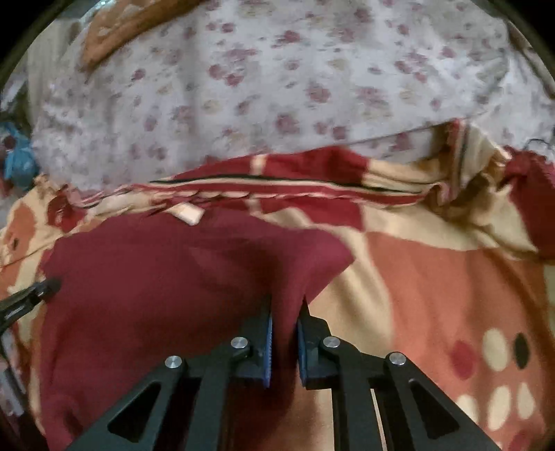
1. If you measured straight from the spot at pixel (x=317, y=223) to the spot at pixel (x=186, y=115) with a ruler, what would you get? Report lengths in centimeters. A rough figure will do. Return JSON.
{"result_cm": 24}
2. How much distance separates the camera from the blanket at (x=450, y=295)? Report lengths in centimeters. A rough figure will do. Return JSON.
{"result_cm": 15}
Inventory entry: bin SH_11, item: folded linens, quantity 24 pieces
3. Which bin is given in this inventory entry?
The bin given is SH_11.
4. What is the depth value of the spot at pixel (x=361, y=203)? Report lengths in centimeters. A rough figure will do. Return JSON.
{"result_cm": 23}
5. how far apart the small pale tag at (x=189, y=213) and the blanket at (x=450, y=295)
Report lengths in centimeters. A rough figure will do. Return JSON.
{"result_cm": 29}
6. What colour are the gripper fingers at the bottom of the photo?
The gripper fingers are black.
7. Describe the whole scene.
A piece of plain dark red fabric lies bunched up on a patterned cloth in orange, cream and red. Behind it is a pale fabric with a small floral print. Black gripper fingers reach in from the bottom of the view.
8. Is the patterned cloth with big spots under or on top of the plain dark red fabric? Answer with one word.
Under
